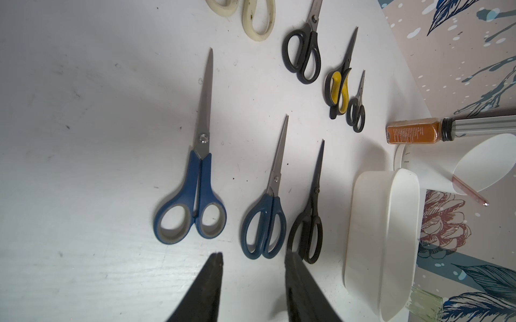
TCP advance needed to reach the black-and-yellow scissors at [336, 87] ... 24.5 cm.
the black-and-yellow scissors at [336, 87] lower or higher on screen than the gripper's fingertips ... Higher.
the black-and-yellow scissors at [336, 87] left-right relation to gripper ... Right.
